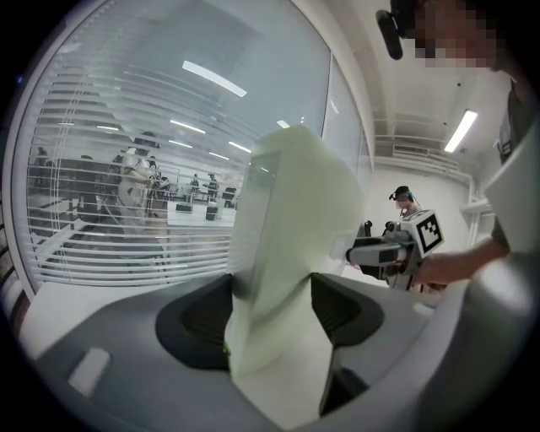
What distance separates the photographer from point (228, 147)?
329 millimetres

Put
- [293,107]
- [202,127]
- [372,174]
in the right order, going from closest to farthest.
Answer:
[202,127] → [293,107] → [372,174]

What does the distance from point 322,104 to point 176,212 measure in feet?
2.955

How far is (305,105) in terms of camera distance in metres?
0.499

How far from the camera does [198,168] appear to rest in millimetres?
289

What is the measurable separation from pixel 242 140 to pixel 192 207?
0.798 feet

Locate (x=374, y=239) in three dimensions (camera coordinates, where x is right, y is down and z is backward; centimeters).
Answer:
(22.2, 5.5, -22.8)

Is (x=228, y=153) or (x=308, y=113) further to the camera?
(x=308, y=113)

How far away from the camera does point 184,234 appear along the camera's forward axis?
0.293m

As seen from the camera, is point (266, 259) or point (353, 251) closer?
point (266, 259)

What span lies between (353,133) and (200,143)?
60.33 inches

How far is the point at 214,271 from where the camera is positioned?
14.63 inches

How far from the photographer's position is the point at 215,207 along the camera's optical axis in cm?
34.5

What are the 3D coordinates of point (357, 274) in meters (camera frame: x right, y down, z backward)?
(0.467, 0.331, -0.576)

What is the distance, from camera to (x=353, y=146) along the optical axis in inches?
45.33

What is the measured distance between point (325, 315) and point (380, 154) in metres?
4.058

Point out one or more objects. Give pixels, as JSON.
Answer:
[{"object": "green slab", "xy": [290, 228]}]

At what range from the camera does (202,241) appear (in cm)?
33.2
